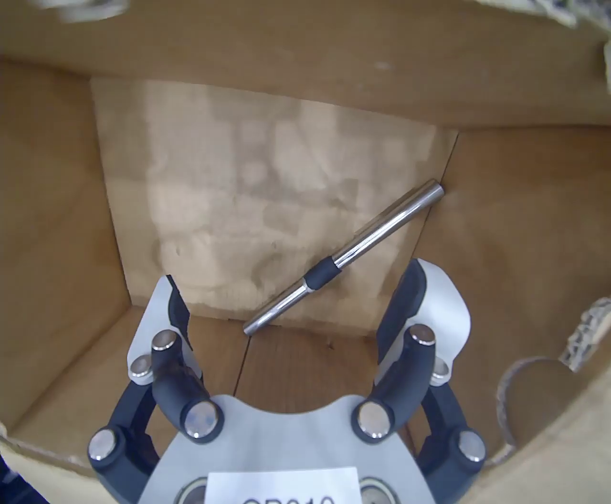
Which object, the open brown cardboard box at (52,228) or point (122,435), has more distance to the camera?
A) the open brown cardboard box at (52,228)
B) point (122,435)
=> A
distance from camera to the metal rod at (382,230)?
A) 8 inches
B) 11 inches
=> A
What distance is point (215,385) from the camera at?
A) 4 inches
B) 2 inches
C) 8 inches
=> C
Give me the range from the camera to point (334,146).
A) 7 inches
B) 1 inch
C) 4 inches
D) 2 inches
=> A
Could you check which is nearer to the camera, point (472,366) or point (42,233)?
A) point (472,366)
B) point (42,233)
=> A
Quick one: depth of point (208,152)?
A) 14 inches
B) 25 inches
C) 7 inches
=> C
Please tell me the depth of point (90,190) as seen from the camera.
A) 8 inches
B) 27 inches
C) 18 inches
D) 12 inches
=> A
